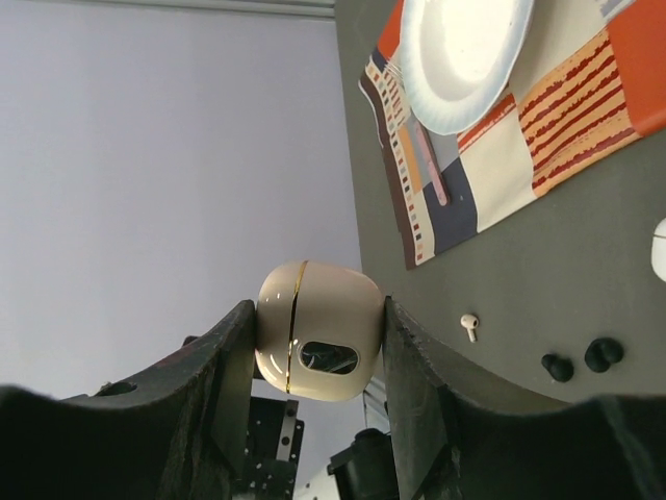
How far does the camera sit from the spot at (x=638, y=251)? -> That's 27.2 cm.
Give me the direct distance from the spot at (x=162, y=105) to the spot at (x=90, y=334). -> My estimate is 41.7 cm.
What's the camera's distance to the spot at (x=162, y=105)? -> Maybe 72.6 cm.
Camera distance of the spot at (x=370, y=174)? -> Maybe 68.8 cm.
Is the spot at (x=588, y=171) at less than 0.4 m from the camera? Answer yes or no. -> Yes
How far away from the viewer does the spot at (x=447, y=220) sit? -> 48.3 cm.
